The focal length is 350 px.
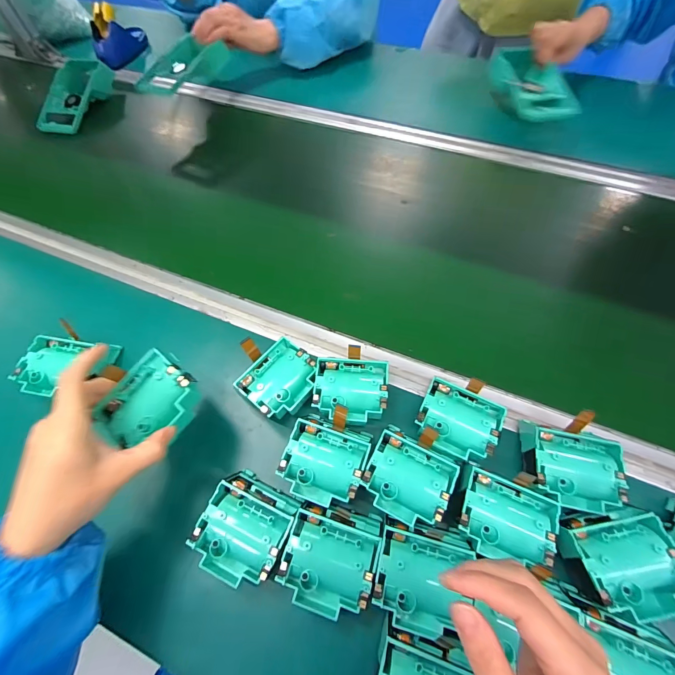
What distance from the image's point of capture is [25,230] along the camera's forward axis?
538 mm

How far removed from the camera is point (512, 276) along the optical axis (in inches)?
28.99

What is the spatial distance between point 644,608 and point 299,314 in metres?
0.744

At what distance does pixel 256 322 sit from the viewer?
446mm

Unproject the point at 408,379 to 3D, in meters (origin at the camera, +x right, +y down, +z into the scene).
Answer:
(0.080, 0.047, 0.399)

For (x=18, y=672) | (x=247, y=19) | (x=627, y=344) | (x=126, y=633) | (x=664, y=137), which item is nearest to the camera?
(x=18, y=672)

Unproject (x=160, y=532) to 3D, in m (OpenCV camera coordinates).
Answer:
(-0.173, 0.190, 0.346)

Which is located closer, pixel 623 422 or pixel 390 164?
pixel 623 422

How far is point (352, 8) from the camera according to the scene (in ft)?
2.290

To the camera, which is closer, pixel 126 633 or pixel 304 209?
pixel 126 633

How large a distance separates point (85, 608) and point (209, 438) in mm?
162

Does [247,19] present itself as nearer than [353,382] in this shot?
No

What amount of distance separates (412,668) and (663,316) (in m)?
0.542

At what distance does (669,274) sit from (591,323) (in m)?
0.132

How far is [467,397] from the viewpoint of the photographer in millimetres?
345

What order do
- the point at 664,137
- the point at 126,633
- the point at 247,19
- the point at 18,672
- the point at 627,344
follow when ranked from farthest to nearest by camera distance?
the point at 664,137
the point at 247,19
the point at 627,344
the point at 126,633
the point at 18,672

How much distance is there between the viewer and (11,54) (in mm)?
866

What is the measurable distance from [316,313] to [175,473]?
573 mm

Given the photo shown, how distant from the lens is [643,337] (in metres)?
0.525

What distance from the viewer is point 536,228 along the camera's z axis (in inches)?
27.51

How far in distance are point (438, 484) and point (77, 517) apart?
270 mm

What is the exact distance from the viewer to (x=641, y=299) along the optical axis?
530mm

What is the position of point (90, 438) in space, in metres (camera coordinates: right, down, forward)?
(-0.174, 0.072, 0.251)
